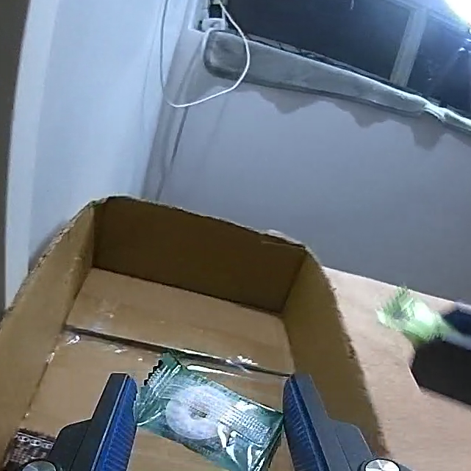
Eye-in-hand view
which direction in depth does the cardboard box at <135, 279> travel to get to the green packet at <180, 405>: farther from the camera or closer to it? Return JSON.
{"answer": "closer"}
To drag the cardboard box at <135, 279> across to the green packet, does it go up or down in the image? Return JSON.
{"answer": "down"}
